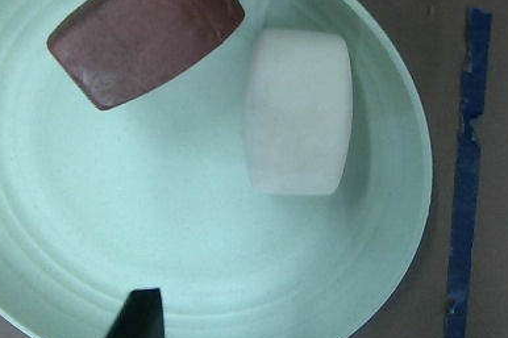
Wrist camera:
| the pale green plate at <65, 205> depth | 26.4 centimeters |
| the pale green plate at <65, 205> lateral offset from jaws | 11.4 centimeters to the left |
